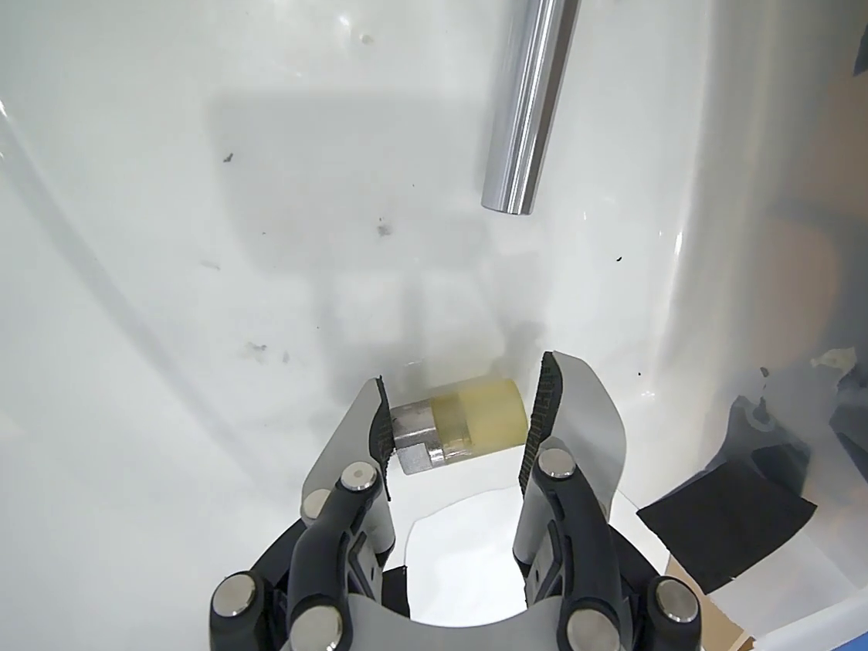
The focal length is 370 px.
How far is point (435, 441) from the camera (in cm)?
12.9
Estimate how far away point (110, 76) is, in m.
0.072
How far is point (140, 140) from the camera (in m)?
0.081
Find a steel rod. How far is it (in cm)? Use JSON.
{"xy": [533, 86], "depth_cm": 8.2}
